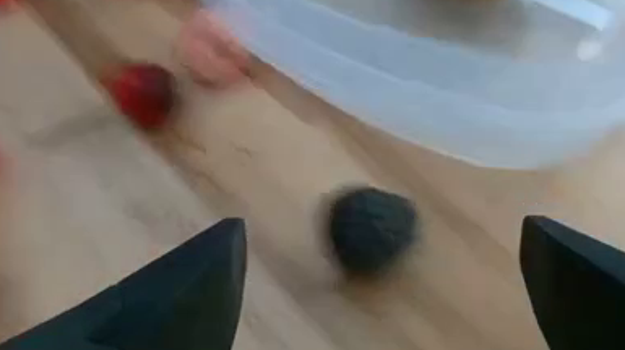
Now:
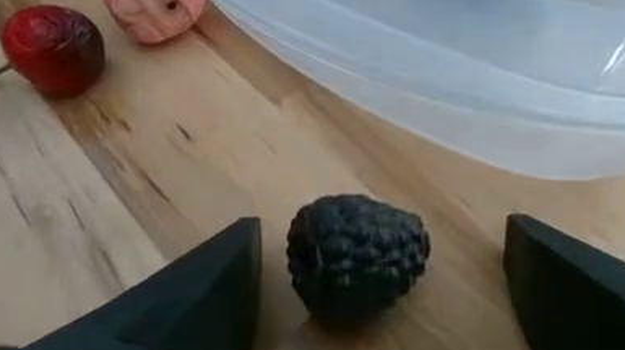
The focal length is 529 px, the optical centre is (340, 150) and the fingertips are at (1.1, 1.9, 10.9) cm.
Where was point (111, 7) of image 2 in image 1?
[180, 58]
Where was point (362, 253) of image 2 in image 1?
[373, 225]
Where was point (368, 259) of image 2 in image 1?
[377, 229]
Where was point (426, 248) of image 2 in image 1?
[419, 223]
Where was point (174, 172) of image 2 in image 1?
[238, 180]
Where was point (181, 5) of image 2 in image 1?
[234, 56]
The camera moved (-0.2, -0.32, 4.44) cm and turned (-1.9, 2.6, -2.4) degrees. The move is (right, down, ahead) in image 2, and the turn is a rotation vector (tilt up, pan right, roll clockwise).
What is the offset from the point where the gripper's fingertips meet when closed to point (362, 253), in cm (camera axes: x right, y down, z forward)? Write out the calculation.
Match in image 1: (373, 225)
Lens distortion: small
With the camera's turn undone = (373, 225) rotated by (1.9, -2.6, 2.4) degrees = (346, 208)
Disparity in y = 208 - 253 = -45 px
Pixels from centre = 208 - 150 = 58 px
Depth = (focal length * move down - pixels from centre * move ahead) / disparity = (529 * (-0.32) - 58 * 4.44) / (-45) = (-169.28 - 257.52) / (-45) = -426.8 / (-45) = 9.5 cm
Right of the camera = (x - centre x) * depth / focal length = (362 - 340) * 9.5 / 529 = 0.4 cm
Down from the camera = (y - centre y) * depth / focal length = (253 - 150) * 9.5 / 529 = 1.8 cm
From the fingertips = (right, down, depth) - fingertips = (0.4, 1.8, 9.5) - (1.1, 1.9, 10.9) = (-0.7, -0.1, -1.4) cm
If I closed now, would that point be between the fingertips? yes
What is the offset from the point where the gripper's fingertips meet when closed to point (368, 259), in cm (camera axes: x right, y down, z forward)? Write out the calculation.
Match in image 1: (377, 229)
Lens distortion: small
With the camera's turn undone = (377, 229) rotated by (1.9, -2.6, 2.4) degrees = (350, 212)
Disparity in y = 212 - 259 = -47 px
Pixels from centre = 212 - 150 = 62 px
Depth = (focal length * move down - pixels from centre * move ahead) / disparity = (529 * (-0.32) - 62 * 4.44) / (-47) = (-169.28 - 275.28) / (-47) = -444.56 / (-47) = 9.5 cm
Right of the camera = (x - centre x) * depth / focal length = (368 - 340) * 9.5 / 529 = 0.5 cm
Down from the camera = (y - centre y) * depth / focal length = (259 - 150) * 9.5 / 529 = 2.0 cm
From the fingertips = (right, down, depth) - fingertips = (0.5, 2.0, 9.5) - (1.1, 1.9, 10.9) = (-0.6, 0.1, -1.4) cm
If I closed now, would that point be between the fingertips? yes
